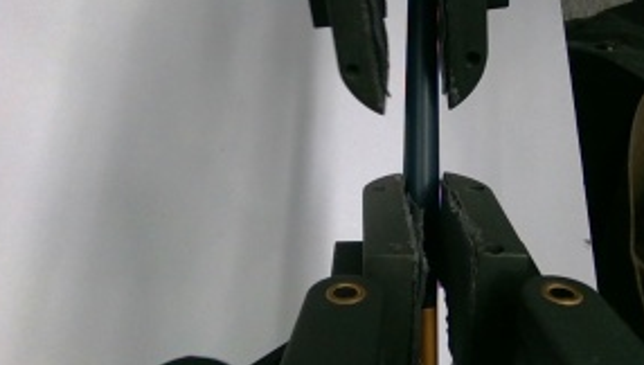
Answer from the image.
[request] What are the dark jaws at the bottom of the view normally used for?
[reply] They are normally used for gripping and holding objects.
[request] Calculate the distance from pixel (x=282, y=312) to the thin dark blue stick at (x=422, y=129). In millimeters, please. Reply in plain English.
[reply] The 3D distance between pixel (x=282, y=312) and the thin dark blue stick at (x=422, y=129) comes to 119mm.
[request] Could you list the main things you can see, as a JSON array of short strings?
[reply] ["black gripper jaws at the bottom", "dark jaw-like tips at the top", "thin dark stick", "pale surface", "dark items at the right edge"]
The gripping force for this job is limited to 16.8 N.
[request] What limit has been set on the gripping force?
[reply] 16.8 N
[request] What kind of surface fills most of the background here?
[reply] It is a plain, smooth, pale grey or white surface.
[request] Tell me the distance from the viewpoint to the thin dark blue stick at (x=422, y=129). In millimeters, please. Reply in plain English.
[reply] The distance between the lens and the thin dark blue stick at (x=422, y=129) is 92mm.
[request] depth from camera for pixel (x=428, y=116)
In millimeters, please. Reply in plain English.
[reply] The range from the camera to pixel (x=428, y=116) is 93mm.
